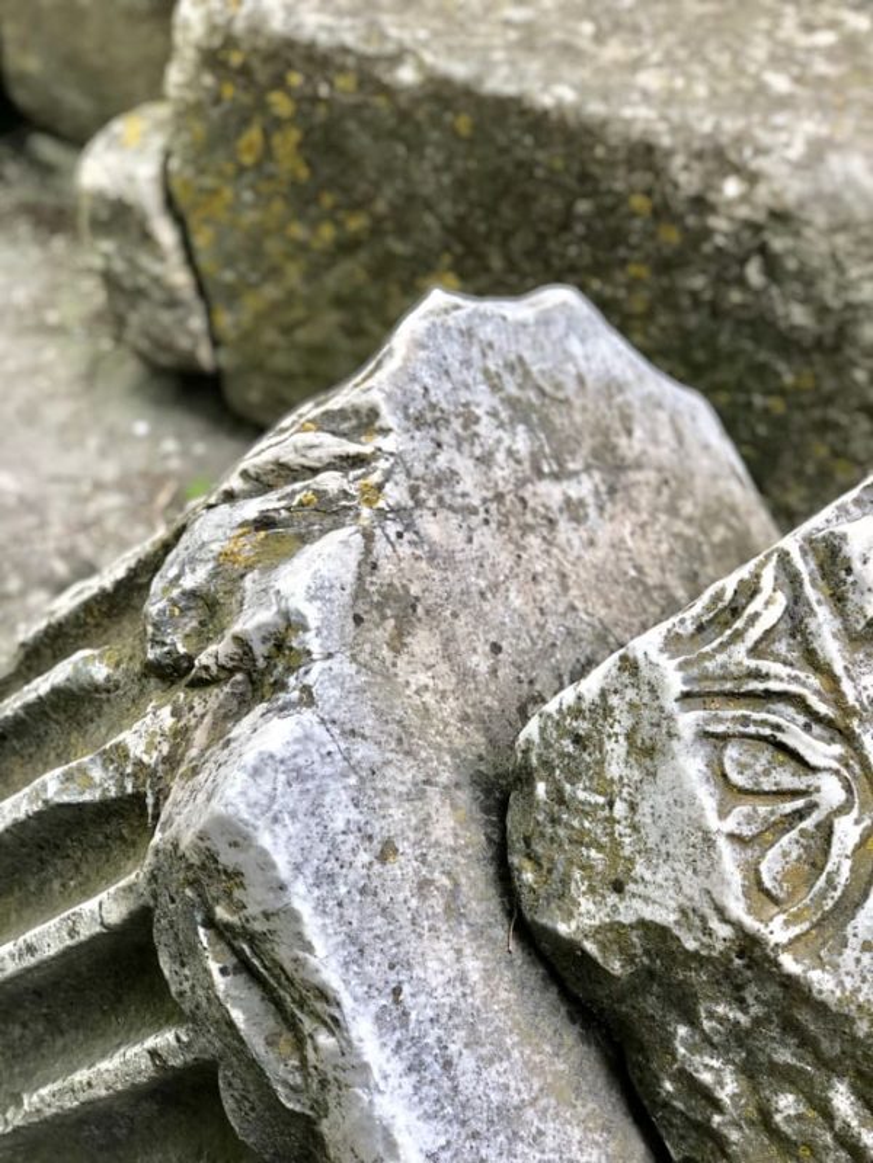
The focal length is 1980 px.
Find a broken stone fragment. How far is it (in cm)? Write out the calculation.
Position in the image: (143, 242)
Endpoints: (114, 122), (172, 367)
Apparent size = √((172 - 114)² + (367 - 122)²) = 252 px
Real size ≈ 32.0 cm
Distance = focal length × real size / apparent size = 1980 × 32.0 / 252 = 251.4 cm
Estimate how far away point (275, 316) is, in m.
2.472
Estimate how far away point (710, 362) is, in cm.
227.2
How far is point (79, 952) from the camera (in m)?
1.611
